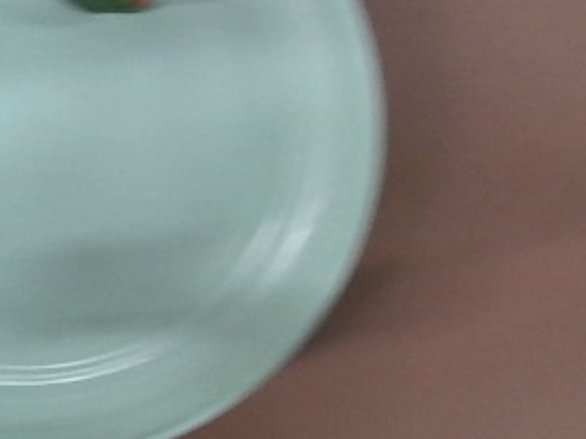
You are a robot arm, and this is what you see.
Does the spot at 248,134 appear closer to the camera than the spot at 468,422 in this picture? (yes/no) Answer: yes
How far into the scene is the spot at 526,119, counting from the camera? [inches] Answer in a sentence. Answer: Along the camera's viewing axis, the spot at 526,119 is 10.4 inches out.
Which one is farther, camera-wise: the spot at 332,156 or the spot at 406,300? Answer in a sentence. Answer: From the camera's viewpoint, the farther of the spot at 332,156 and the spot at 406,300 is the spot at 406,300.
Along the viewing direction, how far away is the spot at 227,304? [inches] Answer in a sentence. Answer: The spot at 227,304 is at a depth of 10.2 inches.
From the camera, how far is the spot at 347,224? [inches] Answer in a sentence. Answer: In camera coordinates, the spot at 347,224 has a depth of 9.5 inches.
